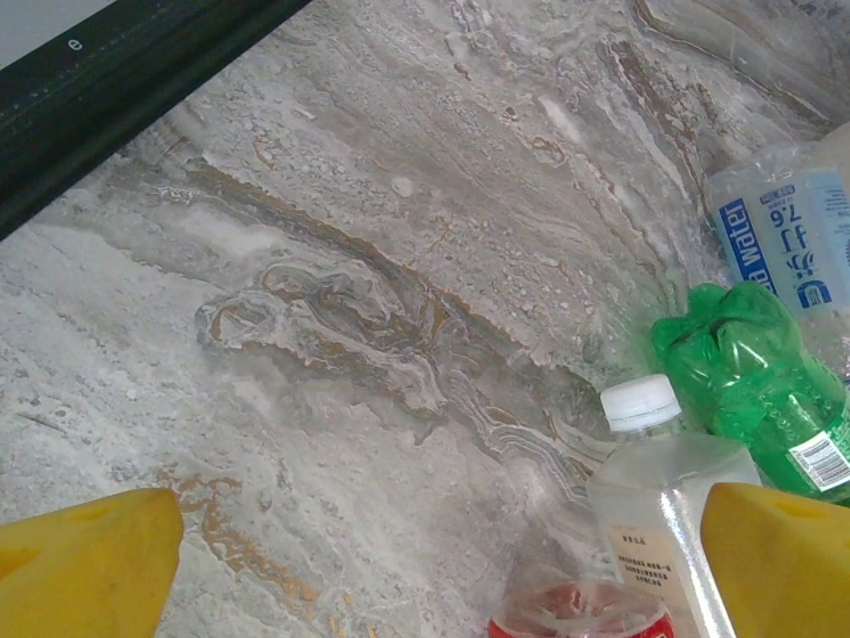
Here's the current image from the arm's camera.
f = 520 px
How long is a straight line from the fingertips to the white-capped bottle @ 647,492 (mm)? No need to be exact.
139 millimeters.
Looking at this photo, what's the depth of the green bottle @ 741,371 (mm)? No need to be exact.
231 millimeters.
How far apart sideways are the gripper tips and the green bottle @ 741,371, and in what direction (mm)? No need to be exact.
136 millimeters right.
